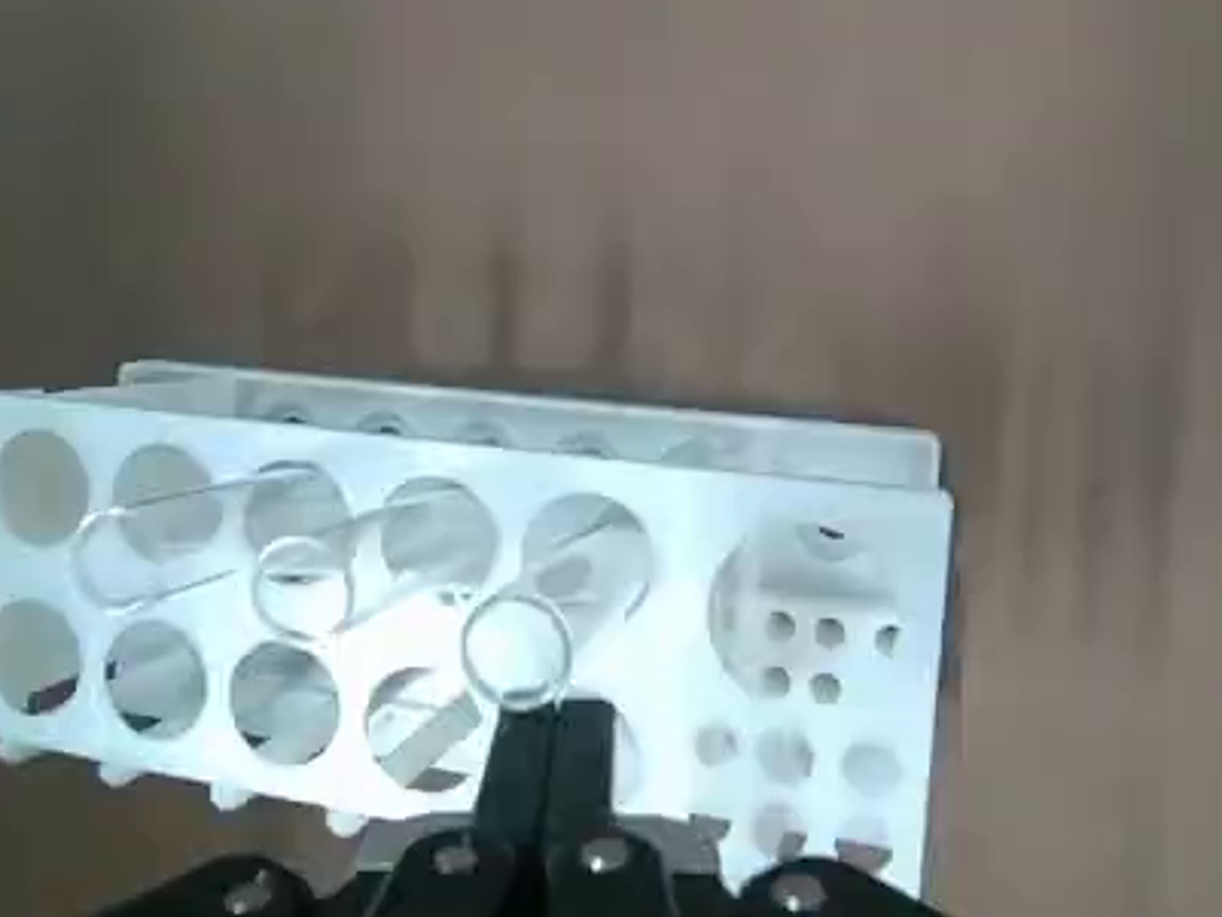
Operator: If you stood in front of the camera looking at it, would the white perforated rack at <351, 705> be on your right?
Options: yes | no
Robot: yes
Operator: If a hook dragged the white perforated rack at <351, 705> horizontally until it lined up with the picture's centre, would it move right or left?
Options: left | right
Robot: right
